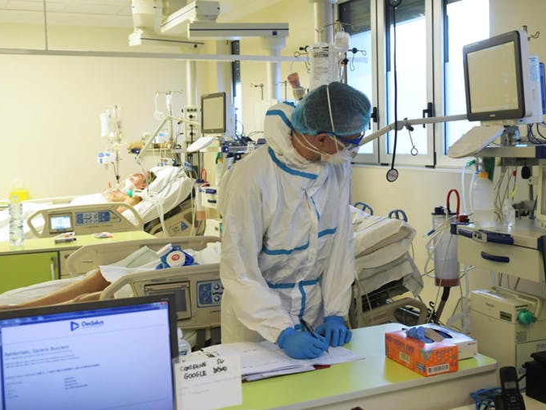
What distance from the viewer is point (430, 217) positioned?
3.99 metres

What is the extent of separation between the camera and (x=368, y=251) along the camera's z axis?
281cm

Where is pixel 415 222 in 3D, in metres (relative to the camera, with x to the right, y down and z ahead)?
(0.96, 0.12, 4.17)

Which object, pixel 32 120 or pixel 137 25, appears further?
pixel 32 120

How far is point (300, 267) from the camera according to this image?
1962mm

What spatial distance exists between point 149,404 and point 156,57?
2.86 meters

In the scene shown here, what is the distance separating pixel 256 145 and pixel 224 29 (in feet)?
2.95

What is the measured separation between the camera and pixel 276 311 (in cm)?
177

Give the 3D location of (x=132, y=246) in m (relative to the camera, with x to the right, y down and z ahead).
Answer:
(-0.76, 0.22, 3.32)

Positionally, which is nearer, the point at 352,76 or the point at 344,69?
the point at 344,69

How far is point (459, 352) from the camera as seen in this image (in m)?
1.69

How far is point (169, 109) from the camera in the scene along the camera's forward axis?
18.7 feet

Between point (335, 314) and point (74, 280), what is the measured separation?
163 centimetres

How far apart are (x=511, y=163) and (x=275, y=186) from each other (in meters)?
0.89

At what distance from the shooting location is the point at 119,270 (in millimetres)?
2744

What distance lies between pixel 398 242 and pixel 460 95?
5.22 ft

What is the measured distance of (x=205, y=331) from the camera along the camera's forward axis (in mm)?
2571

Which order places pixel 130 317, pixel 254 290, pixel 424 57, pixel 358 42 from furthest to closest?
1. pixel 358 42
2. pixel 424 57
3. pixel 254 290
4. pixel 130 317

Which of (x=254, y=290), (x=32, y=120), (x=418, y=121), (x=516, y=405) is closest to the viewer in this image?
(x=516, y=405)

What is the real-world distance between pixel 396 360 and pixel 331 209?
1.77 ft

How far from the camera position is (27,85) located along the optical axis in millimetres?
7414

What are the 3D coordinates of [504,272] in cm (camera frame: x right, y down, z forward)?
(77, 22, 204)

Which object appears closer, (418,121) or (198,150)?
(418,121)
